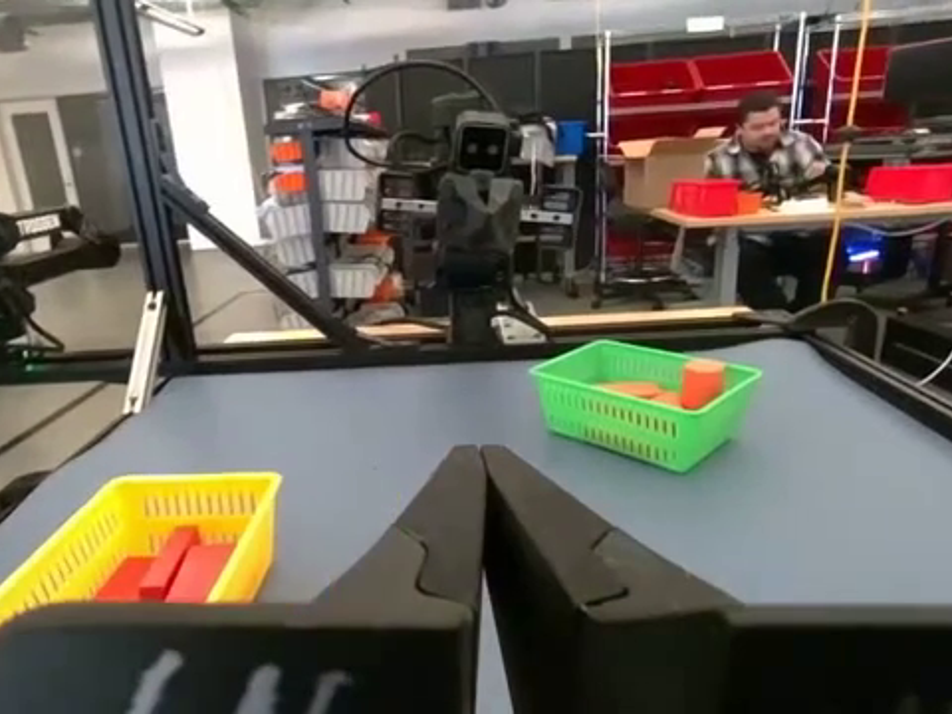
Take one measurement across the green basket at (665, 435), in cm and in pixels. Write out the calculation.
Actual size: about 15.7 cm
Edge pixels: (535, 385), (738, 424)
Apparent size = sqrt((738 - 535)^2 + (424 - 385)^2) = 207 px
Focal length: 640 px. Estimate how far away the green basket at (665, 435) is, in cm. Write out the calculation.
Distance from the camera = focal length * actual size / apparent size = 640 * 15.7 / 207 = 48.5 cm
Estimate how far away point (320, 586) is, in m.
0.373
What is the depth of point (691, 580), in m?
0.062
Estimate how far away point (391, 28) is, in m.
4.071
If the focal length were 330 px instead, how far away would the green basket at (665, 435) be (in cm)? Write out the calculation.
Distance from the camera = focal length * actual size / apparent size = 330 * 15.7 / 207 = 25.0 cm
